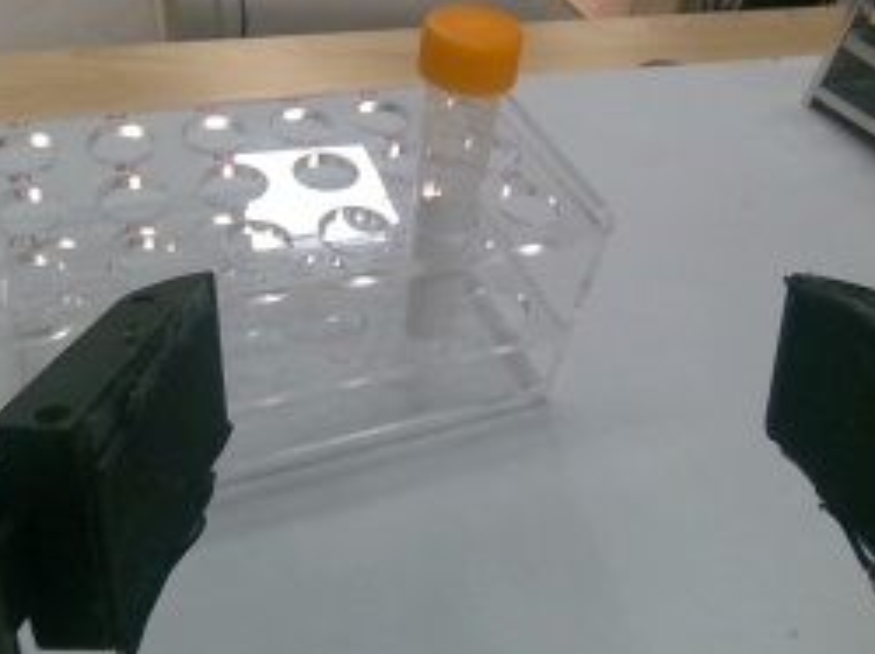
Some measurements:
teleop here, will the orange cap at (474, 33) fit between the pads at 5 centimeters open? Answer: yes
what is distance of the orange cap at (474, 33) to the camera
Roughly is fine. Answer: roughly 0.15 meters
